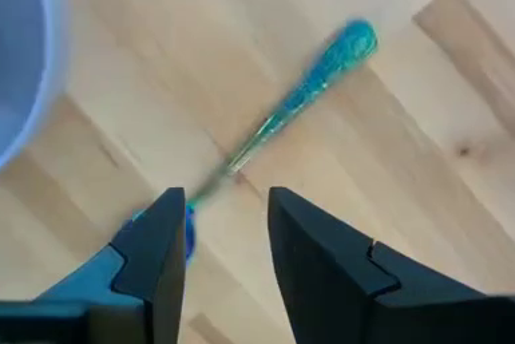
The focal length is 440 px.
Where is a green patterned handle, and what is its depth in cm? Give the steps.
Location: (352, 46)
Endpoints: (191, 207), (371, 27)
Size in the image = √((371 − 191)² + (207 − 27)²) = 255 px
Actual size ≈ 13.7 cm
Distance from the camera = focal length × actual size ÷ size in the image = 440 × 13.7 ÷ 255 = 23.6 cm
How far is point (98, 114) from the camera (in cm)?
24.9
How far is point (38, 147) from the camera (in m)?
0.259
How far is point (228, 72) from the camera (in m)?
0.235
